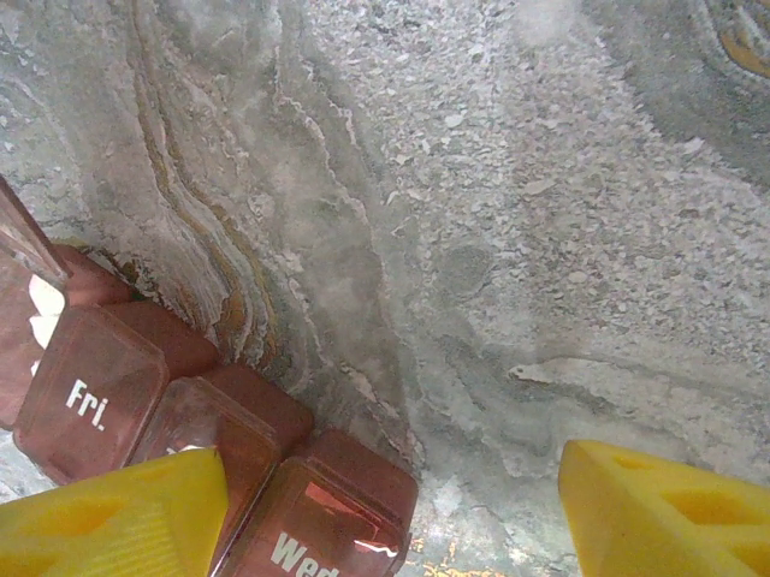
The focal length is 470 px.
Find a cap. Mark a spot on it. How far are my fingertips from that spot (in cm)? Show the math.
Where the fingertips would meet: pixel (391, 466), depth ≈ 9.3 cm
Cap: pixel (332, 513), depth ≈ 8.7 cm
Ahead = object depth - fingertip depth = 8.7 - 9.3 = -0.6 cm
Right of the fingertips ≈ -1.1 cm
Down from the fingertips ≈ 0.7 cm
Straight-line distance = √(ahead² + right² + down²) = √((-0.6)² + (-1.1)² + 0.7²) = 1.4 cm
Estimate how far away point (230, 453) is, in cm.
9.1
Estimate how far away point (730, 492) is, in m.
0.069
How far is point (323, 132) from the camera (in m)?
0.108
